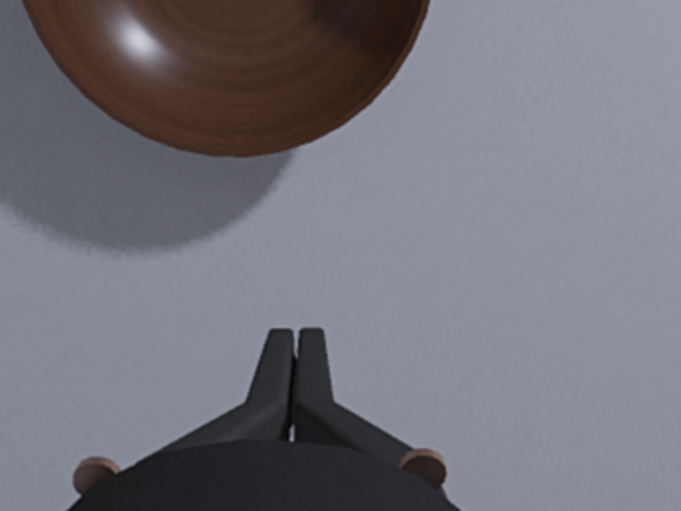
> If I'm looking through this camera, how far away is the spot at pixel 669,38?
16.3 inches
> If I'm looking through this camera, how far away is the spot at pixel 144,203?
17.5 inches
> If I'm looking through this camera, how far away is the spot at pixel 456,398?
19.2 inches
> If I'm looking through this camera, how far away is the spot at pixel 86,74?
15.0 inches
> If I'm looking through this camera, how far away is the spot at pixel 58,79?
16.6 inches
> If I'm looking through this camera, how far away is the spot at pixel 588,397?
19.2 inches
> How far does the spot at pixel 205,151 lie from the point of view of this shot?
15.3 inches
